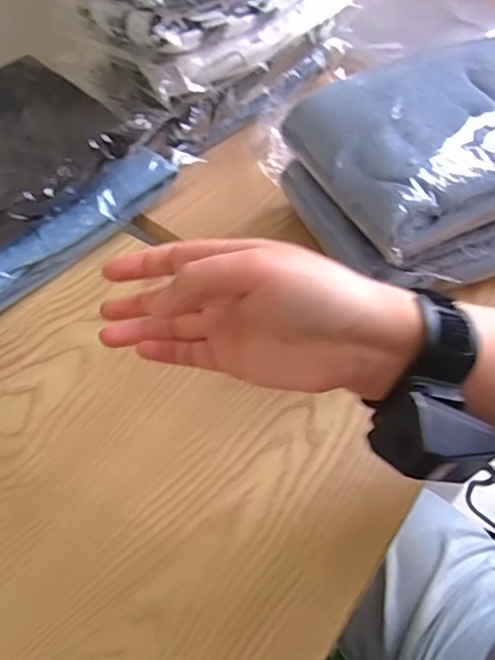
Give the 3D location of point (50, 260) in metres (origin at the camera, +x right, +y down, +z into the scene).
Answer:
(-0.175, -0.062, 0.500)

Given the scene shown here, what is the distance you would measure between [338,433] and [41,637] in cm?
22.6

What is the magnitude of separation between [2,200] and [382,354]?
13.90 inches

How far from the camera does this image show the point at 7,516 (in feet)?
1.224

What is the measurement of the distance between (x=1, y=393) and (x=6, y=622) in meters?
0.170

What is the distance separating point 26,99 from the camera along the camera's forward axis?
51.3 centimetres

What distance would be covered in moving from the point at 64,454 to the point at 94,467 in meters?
0.026

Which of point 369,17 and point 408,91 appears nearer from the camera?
point 408,91

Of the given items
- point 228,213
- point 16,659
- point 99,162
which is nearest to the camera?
point 16,659

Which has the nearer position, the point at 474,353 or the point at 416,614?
the point at 474,353

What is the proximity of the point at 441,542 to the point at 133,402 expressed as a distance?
1.101 feet

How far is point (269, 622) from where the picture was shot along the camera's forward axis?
32.9 cm

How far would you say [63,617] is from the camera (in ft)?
1.094

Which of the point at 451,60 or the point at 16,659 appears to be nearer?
the point at 16,659

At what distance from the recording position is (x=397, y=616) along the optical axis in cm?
49.5

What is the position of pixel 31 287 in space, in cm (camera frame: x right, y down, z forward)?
(-19.0, -3.7, 49.7)

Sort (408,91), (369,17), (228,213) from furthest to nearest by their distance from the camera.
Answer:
(369,17) → (228,213) → (408,91)

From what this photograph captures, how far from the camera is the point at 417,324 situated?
0.249 m

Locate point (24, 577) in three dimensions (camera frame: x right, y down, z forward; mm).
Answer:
(-138, 155, 347)

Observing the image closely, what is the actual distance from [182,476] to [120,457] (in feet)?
0.160

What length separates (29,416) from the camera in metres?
0.424

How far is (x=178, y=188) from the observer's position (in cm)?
57.4

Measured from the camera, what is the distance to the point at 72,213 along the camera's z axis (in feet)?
1.645
